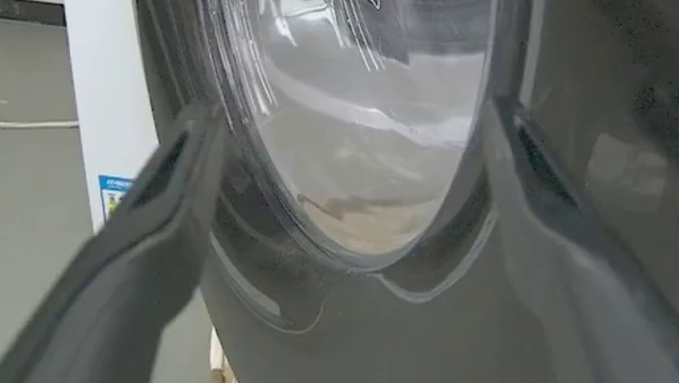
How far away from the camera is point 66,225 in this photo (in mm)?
799

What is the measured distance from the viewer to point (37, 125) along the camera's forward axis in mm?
947

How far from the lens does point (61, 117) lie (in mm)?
965

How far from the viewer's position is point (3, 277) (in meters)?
0.733

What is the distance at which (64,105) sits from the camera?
986mm

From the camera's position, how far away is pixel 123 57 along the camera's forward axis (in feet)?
1.820

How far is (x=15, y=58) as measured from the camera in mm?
1079

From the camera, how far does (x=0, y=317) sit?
2.285 ft
